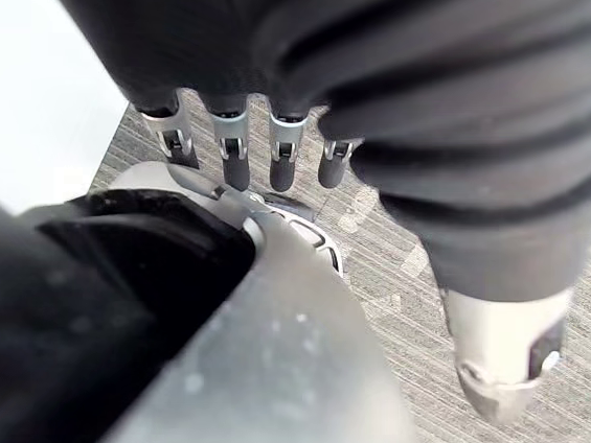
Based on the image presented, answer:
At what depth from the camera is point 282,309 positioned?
0.067 m

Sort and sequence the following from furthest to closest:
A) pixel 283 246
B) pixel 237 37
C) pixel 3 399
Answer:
pixel 283 246
pixel 237 37
pixel 3 399

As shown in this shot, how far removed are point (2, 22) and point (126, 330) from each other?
16.59 inches

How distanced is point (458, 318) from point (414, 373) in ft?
2.530

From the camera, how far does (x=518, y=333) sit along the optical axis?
82 millimetres

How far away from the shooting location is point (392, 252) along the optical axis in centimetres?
70.2

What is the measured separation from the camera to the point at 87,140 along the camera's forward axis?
1.766ft

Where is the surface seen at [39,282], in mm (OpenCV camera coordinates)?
(-40, 10, 51)

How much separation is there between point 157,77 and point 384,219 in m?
0.655

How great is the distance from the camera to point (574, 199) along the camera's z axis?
58 millimetres

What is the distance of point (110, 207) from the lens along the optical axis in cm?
8.0

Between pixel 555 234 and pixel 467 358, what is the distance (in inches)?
2.14

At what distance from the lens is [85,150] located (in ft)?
1.798

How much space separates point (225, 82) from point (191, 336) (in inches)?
2.25

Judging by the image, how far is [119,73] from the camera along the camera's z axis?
0.275ft

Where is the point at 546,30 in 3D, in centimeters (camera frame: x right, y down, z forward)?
(3.6, -2.7, 4.4)

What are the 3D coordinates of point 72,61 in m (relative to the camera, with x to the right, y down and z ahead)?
(-0.284, -0.205, 0.417)

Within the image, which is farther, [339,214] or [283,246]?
[339,214]

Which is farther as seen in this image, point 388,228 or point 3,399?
point 388,228

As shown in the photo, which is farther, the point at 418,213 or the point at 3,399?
the point at 418,213

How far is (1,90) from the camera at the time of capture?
0.349m

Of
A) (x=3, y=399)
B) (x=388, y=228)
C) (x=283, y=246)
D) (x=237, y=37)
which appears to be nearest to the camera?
(x=3, y=399)

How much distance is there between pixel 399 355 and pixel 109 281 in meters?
0.799
